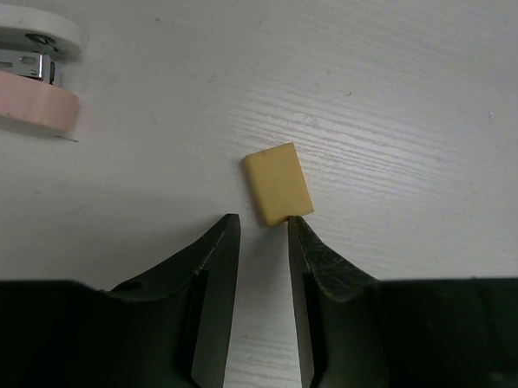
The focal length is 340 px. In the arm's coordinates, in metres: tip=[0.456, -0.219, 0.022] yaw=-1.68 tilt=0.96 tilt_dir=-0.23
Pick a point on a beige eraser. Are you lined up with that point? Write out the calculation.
Beige eraser: at (282, 195)
Spot straight below the gripper: (262, 221)
Error right in the image: about 0.008 m
Error up in the image: about 0.012 m
Image right, in the arm's axes = (cos(yaw), sin(yaw)) = (cos(-1.68), sin(-1.68)) = (-0.109, -0.994)
Image up, in the arm's axes = (-sin(yaw), cos(yaw)) = (0.994, -0.109)
Move = error right * image right + error up * image up = 0.008 * (-0.109, -0.994) + 0.012 * (0.994, -0.109) = (0.011, -0.009) m
Target = tip + move = (0.456, -0.219) + (0.011, -0.009) = (0.467, -0.228) m
Length of the move = sqrt(0.011^2 + (-0.009)^2) = 0.014 m
Lined up (within 0.02 m)? 0.014 < 0.02, so yes
